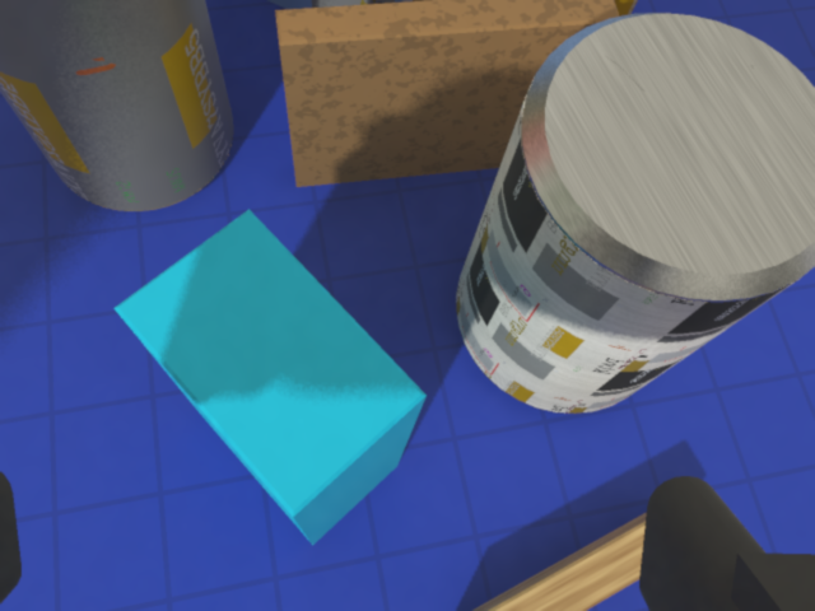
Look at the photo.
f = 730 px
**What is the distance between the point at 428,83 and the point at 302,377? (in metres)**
0.116 m

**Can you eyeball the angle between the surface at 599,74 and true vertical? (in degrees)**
90°

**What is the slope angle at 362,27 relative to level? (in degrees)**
0°

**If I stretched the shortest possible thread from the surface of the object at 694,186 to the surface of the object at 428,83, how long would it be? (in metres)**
0.023 m

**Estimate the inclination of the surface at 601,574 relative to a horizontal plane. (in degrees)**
0°

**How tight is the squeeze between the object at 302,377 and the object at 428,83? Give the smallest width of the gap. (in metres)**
0.059 m

